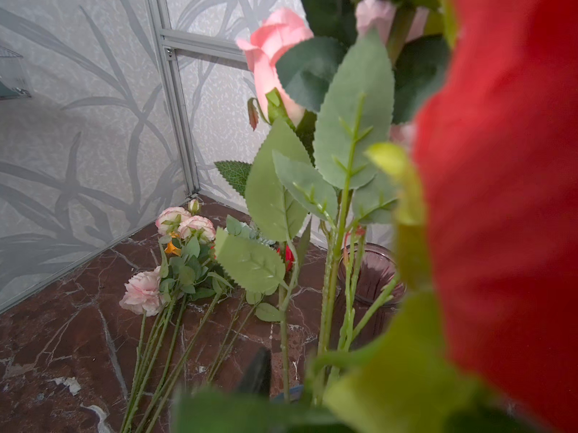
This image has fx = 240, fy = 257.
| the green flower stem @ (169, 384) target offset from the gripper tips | left by 20.9 centimeters; down by 29.9 centimeters; forward by 17.1 centimeters |
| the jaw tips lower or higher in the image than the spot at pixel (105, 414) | higher |
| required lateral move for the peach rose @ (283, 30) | left |
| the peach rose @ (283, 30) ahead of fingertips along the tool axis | 9.6 centimeters |
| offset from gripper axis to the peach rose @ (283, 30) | left by 1.0 centimeters; up by 11.3 centimeters |
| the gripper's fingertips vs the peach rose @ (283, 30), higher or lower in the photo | lower |
